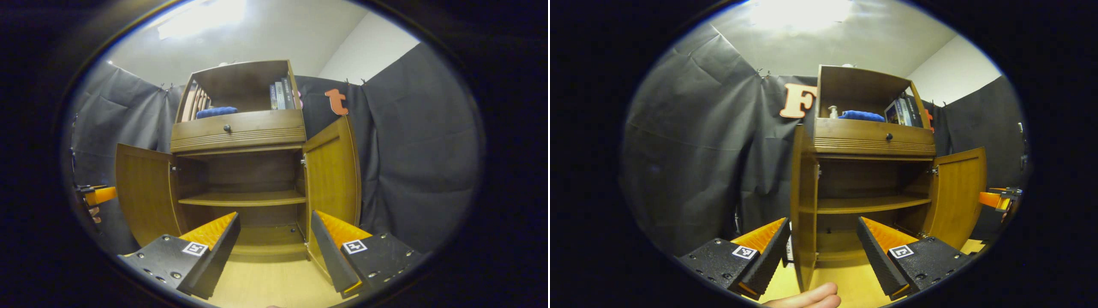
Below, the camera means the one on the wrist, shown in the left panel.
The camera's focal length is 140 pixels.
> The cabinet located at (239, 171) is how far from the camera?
I'd say 864 mm.
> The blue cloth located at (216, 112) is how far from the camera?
I'd say 537 mm.
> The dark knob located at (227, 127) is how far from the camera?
I'd say 486 mm.
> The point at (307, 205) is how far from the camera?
I'd say 489 mm.
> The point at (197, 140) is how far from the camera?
I'd say 486 mm.
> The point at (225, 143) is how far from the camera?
I'd say 491 mm.
